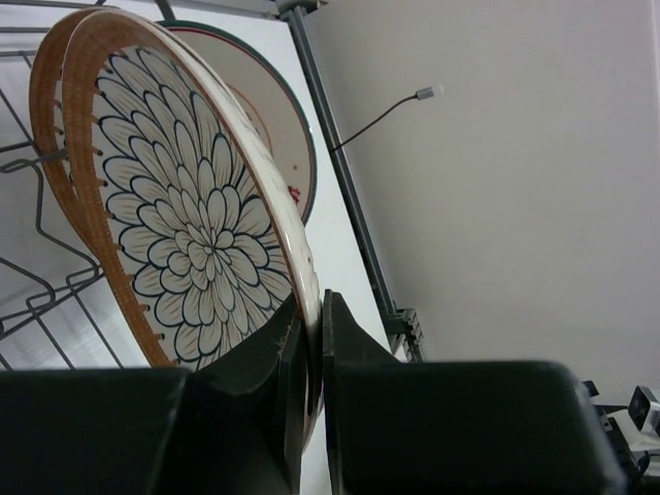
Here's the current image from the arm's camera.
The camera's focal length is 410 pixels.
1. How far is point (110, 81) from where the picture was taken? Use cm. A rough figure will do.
16
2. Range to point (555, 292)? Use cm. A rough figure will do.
91
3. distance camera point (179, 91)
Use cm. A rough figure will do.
14
